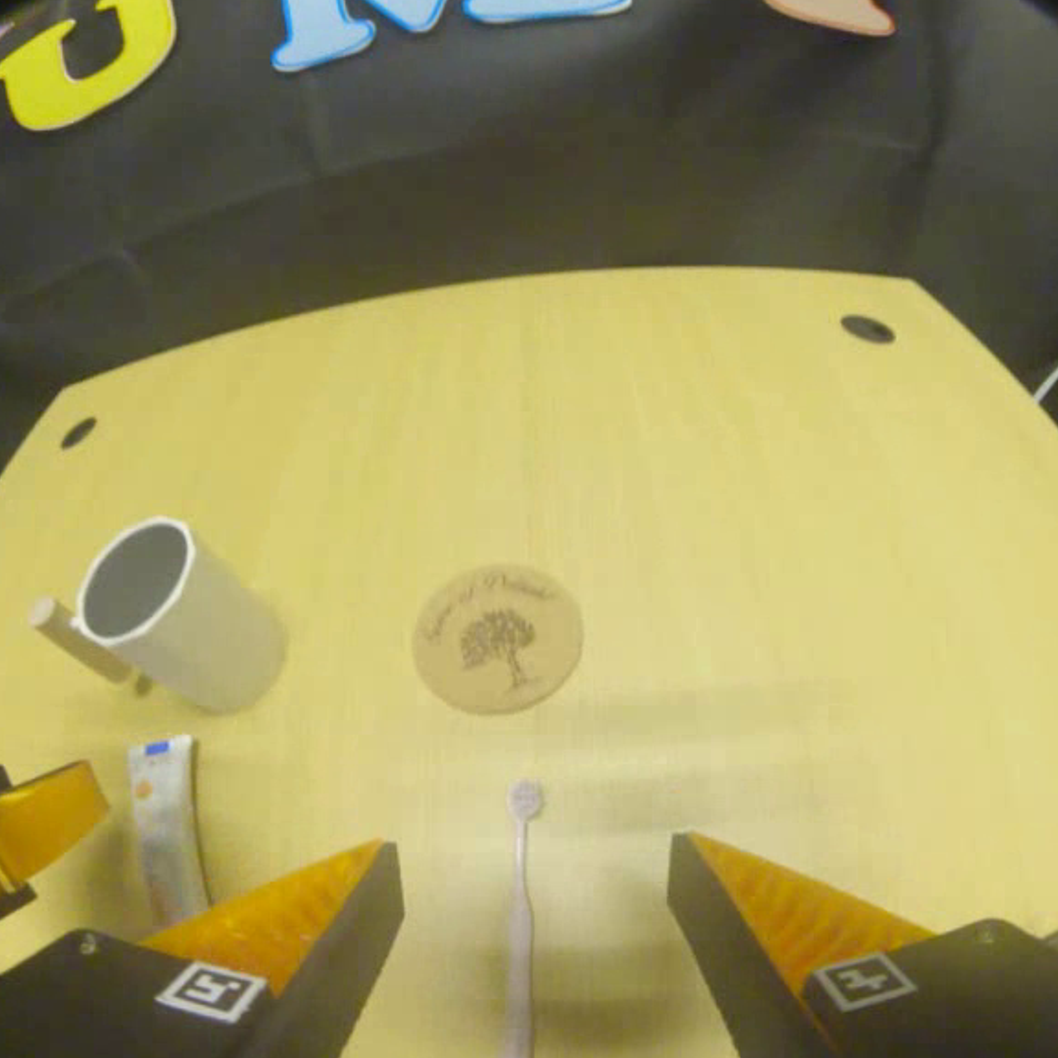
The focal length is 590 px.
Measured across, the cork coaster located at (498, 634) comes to 3.3 in.
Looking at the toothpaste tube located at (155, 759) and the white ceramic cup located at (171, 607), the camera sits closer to the white ceramic cup.
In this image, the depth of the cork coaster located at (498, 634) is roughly 11.3 in.
